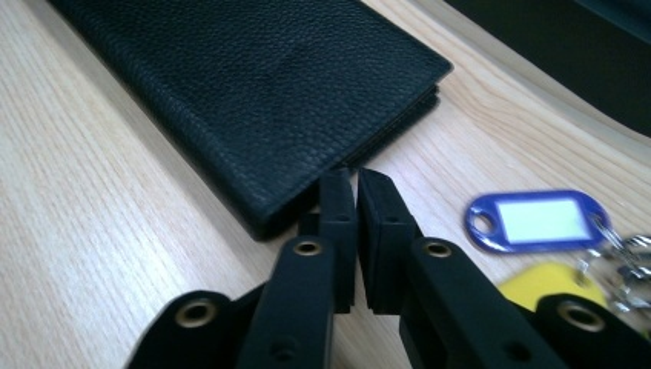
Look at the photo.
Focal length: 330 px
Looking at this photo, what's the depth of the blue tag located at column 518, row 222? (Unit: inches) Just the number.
4.3
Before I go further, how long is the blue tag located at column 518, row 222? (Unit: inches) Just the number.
1.8
